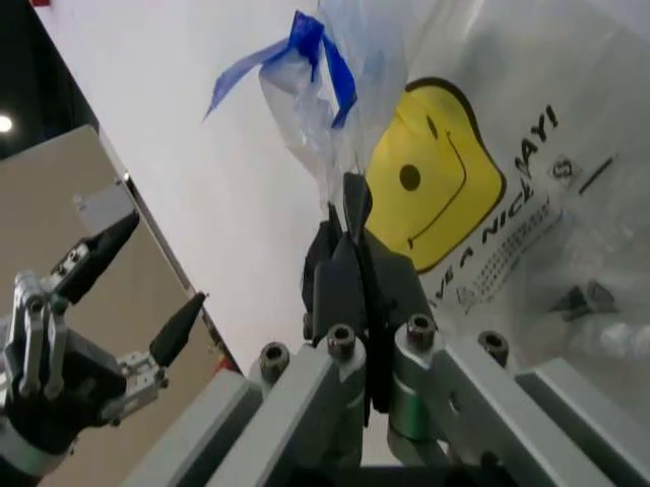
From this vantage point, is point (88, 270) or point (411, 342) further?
point (88, 270)

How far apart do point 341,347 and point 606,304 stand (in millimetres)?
361

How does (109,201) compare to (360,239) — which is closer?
(360,239)

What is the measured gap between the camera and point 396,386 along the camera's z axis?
94 millimetres

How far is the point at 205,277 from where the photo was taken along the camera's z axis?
34.99 inches

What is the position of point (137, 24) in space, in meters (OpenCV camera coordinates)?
(-0.381, -0.340, 0.666)

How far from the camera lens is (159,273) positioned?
6.934 ft

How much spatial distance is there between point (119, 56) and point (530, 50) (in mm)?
822

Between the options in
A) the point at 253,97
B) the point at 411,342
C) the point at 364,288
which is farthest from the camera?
the point at 253,97

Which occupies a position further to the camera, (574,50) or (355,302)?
(574,50)

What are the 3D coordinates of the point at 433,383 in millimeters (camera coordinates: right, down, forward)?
(29, 27, 86)

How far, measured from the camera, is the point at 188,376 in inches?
81.27

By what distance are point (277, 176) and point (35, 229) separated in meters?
1.98

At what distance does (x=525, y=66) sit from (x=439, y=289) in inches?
7.35

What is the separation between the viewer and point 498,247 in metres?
0.34

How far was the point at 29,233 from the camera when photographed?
1807 mm

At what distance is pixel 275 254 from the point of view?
0.66 m

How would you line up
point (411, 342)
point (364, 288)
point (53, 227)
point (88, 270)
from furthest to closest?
point (53, 227) → point (88, 270) → point (364, 288) → point (411, 342)

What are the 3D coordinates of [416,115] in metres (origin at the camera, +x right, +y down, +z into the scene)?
(0.100, -0.106, 0.354)

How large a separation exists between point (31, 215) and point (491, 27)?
7.773ft

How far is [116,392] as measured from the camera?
26.7 cm

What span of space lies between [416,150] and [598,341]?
23.9 centimetres

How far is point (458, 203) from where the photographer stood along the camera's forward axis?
13.78 inches
